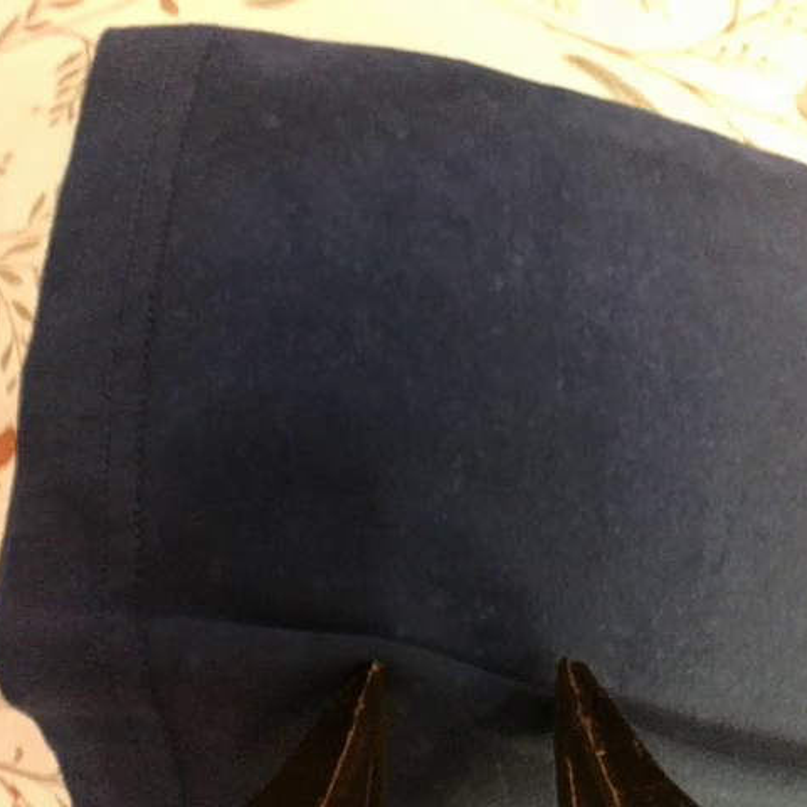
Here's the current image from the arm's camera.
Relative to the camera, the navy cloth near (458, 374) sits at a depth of 0.104 m.
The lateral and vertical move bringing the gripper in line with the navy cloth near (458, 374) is 0.002 m to the left and 0.046 m up.
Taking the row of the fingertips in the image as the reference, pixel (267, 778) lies below it.
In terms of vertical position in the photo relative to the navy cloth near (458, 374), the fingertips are further down.
